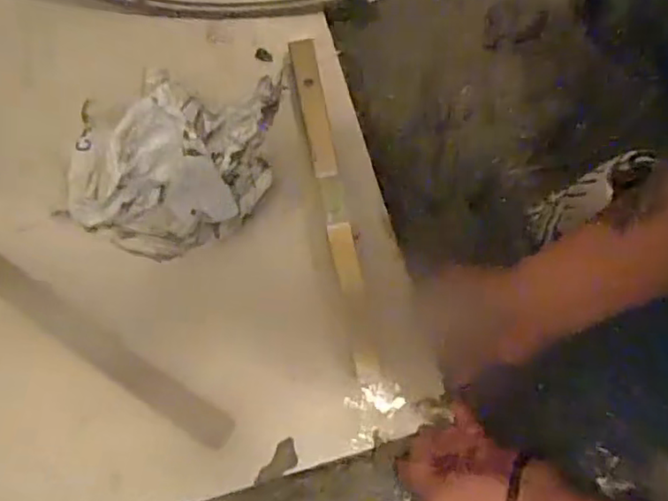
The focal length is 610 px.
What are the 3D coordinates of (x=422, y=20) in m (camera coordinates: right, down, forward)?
(0.092, -0.237, 0.625)

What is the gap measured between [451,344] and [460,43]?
30.3 centimetres

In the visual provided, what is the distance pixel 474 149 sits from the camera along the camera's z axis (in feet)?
1.917

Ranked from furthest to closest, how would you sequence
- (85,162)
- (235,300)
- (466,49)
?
1. (466,49)
2. (235,300)
3. (85,162)

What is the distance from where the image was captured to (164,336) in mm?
521

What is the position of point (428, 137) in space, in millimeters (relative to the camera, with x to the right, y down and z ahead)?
(93, -112, 602)

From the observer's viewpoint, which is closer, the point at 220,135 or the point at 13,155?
the point at 220,135

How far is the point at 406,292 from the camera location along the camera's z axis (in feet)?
1.848

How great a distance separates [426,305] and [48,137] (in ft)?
1.290

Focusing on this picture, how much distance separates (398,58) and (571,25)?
0.547 ft

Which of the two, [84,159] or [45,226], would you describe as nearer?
[84,159]

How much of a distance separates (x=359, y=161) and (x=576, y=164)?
0.666 feet

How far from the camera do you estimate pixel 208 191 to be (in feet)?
1.621

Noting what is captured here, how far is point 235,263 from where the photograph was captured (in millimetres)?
546

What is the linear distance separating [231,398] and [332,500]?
12.1 centimetres

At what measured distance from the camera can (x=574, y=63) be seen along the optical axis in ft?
1.930

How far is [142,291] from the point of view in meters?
0.529

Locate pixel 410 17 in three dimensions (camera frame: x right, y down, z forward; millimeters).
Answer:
(79, -241, 625)

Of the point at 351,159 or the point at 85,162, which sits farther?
the point at 351,159

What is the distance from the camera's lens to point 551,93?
0.574 meters

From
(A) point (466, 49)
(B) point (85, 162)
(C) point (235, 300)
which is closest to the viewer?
(B) point (85, 162)

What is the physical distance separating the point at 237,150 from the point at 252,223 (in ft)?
0.239

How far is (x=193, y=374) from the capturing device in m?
0.512
